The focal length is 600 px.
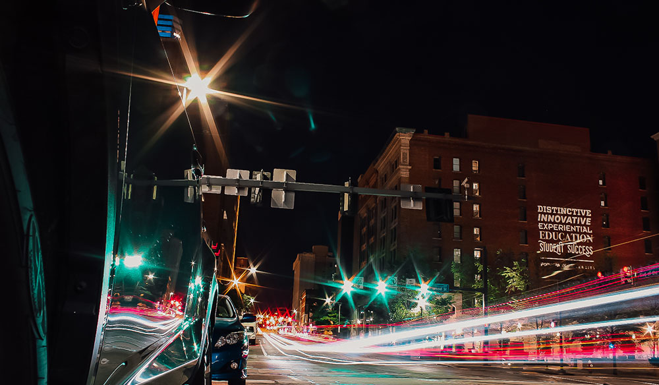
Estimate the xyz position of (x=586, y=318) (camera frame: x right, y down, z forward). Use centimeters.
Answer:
(1789, 875, 4172)

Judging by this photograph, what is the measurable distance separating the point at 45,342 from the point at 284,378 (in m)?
11.4

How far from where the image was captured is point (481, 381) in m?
14.2

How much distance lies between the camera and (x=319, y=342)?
75.3 meters

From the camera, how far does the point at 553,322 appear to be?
42.2 meters

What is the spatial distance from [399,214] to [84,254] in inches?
2913

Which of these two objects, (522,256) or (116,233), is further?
(522,256)

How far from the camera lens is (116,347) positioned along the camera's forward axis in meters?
1.86

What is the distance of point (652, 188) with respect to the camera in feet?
252

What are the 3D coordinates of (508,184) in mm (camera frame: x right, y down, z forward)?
(22683, -961, 75875)

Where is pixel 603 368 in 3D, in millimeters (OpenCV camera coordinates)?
(13089, 8395, 28609)

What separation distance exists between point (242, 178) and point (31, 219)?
1578 centimetres

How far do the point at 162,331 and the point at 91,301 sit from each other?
3.79 feet

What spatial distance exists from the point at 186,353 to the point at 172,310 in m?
0.93

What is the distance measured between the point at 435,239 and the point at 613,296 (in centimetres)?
5362

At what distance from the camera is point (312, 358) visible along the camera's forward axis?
24297 mm

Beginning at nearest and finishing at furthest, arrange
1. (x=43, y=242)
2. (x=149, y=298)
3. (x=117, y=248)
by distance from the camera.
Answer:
(x=43, y=242)
(x=117, y=248)
(x=149, y=298)

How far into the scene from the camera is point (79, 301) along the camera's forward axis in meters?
1.53

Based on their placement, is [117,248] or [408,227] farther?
[408,227]

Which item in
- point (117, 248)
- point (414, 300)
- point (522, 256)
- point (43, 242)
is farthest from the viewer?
point (522, 256)

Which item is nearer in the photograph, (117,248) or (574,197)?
(117,248)

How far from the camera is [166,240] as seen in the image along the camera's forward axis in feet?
8.61

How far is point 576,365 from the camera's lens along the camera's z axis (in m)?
31.0
